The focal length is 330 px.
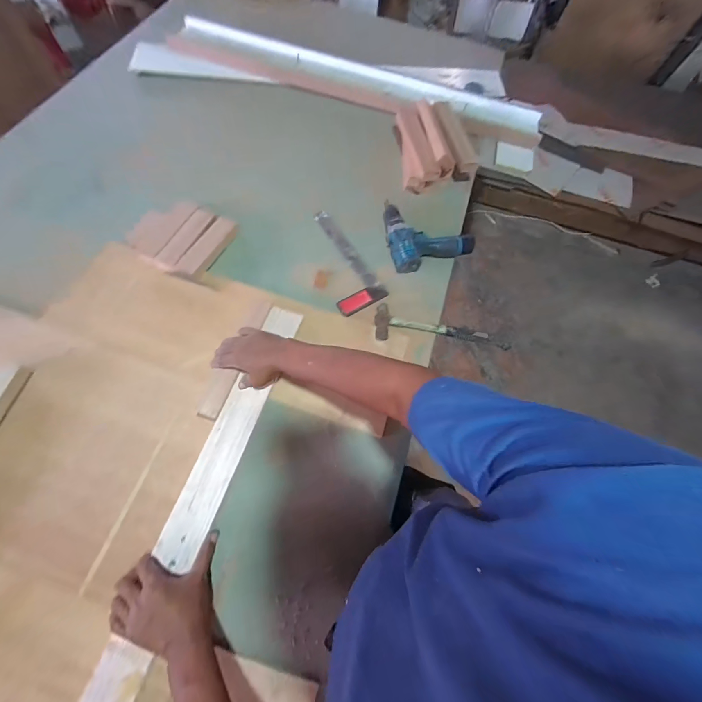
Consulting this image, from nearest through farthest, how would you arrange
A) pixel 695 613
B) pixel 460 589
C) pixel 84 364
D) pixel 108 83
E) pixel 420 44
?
pixel 695 613, pixel 460 589, pixel 84 364, pixel 108 83, pixel 420 44

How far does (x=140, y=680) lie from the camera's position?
47.5cm

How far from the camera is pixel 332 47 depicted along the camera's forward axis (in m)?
1.43

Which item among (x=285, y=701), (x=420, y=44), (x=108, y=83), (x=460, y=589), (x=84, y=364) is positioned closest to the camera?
(x=460, y=589)

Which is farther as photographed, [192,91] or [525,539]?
[192,91]

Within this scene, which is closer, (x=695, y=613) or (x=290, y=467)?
(x=695, y=613)

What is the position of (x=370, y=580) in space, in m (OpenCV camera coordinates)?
(0.023, 0.275, 0.399)

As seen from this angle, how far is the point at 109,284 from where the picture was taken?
72.8 cm

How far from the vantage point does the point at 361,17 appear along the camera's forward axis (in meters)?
1.35

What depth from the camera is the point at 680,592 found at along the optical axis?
14.5cm

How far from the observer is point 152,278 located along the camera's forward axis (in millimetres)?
728

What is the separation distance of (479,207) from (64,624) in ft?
7.73

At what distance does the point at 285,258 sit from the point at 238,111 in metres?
0.75

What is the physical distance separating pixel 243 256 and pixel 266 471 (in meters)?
0.49

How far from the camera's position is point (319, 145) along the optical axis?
3.645 ft

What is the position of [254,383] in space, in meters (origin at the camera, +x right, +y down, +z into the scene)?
(-0.171, 0.056, 0.584)

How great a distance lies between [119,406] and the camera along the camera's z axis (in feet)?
2.07

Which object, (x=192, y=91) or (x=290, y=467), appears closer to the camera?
(x=290, y=467)

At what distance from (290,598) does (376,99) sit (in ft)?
4.37

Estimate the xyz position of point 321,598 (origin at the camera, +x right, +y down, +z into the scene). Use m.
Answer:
(-0.049, 0.408, 0.549)

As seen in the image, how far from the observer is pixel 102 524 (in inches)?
21.77

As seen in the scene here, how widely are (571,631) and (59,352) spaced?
34.21 inches

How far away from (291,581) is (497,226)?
6.987 feet
